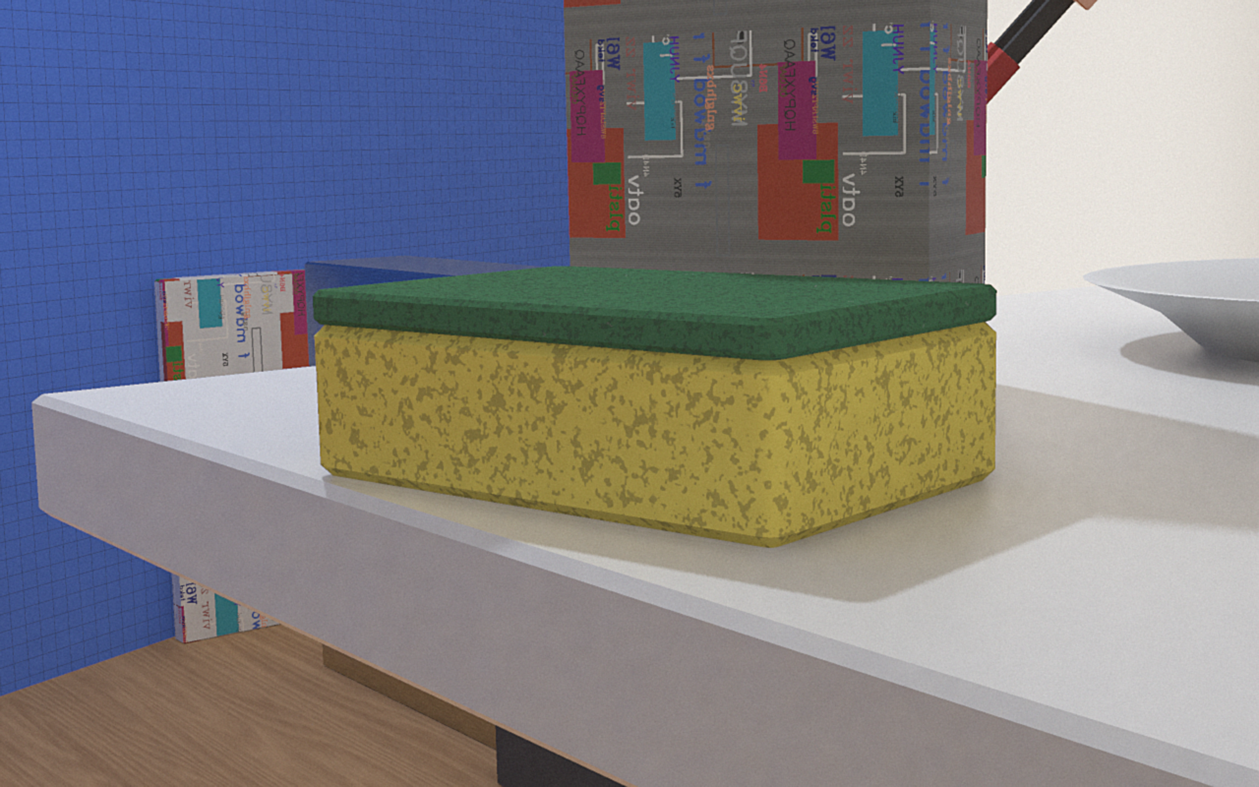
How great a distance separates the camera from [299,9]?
3.717 meters

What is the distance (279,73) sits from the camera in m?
3.676

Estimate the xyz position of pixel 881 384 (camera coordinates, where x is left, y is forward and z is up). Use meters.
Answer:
(-0.038, 0.262, 0.001)

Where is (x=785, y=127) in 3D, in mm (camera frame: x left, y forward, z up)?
(-35, 385, 59)

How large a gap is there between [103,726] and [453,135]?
178.5cm

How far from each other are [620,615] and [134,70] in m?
3.304

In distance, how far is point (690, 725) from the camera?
0.223 m

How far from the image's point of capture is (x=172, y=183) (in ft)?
11.262

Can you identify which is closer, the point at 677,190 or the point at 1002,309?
the point at 677,190

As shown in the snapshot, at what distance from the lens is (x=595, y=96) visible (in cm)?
40.8

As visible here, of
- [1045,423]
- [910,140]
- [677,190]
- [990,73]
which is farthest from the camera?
[990,73]

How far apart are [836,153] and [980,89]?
0.042m

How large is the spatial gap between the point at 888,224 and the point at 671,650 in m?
0.175

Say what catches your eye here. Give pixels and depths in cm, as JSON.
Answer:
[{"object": "sponge", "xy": [663, 393], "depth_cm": 25.4}]

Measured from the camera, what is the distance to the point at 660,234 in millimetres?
405

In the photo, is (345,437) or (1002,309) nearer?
(345,437)

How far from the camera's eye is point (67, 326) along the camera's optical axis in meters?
3.227

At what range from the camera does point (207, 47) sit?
3491 millimetres
